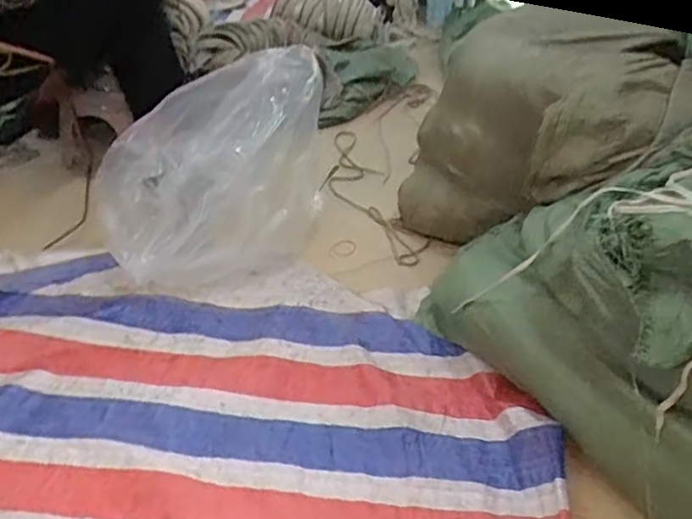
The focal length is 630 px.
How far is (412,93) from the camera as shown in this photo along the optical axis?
5.424ft

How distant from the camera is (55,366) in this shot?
1.024 metres

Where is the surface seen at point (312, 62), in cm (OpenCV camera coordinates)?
(-5.6, -32.7, 105.2)

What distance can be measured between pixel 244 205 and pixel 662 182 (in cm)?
67.3

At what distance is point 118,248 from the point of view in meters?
1.108

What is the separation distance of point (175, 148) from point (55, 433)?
0.526m

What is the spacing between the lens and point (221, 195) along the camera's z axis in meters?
1.101

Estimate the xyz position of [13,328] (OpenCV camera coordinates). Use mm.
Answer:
(-536, 112, 1023)

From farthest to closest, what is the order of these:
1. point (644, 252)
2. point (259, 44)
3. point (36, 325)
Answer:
point (259, 44) → point (36, 325) → point (644, 252)

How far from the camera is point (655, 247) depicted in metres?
0.695

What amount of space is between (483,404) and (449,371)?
0.264 ft

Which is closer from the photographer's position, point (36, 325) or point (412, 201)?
point (36, 325)

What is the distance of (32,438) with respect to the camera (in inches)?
35.39

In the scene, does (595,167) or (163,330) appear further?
(163,330)

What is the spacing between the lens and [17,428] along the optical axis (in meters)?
0.910

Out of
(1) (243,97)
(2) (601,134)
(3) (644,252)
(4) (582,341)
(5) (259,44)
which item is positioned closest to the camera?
(3) (644,252)

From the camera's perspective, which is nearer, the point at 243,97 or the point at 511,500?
the point at 511,500

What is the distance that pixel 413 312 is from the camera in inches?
44.67

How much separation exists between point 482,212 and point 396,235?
191mm

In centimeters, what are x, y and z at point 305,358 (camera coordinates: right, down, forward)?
(-6.6, 16.1, 103.5)

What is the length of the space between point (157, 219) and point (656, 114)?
2.608ft

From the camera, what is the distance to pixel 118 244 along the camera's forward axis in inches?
43.50

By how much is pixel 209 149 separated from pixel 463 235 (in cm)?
53.0
